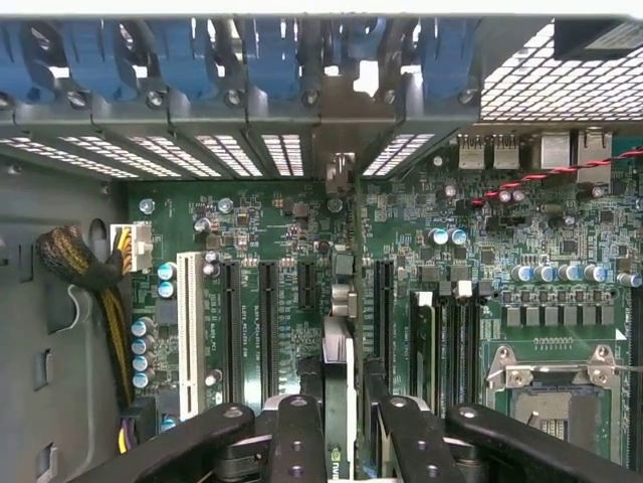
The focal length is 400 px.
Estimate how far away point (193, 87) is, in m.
0.095
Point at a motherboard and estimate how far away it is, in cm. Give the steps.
Pixel: (496, 304)
Opposite edges: (133, 274), (632, 311)
Span in pixels = sqrt((632 - 133)^2 + (311 - 274)^2) = 500 px
True span ≈ 27.5 cm
Distance from the camera = focal length * true span / span in pixels = 400 * 27.5 / 500 = 22.0 cm
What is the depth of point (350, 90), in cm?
10.5
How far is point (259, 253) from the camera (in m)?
0.213
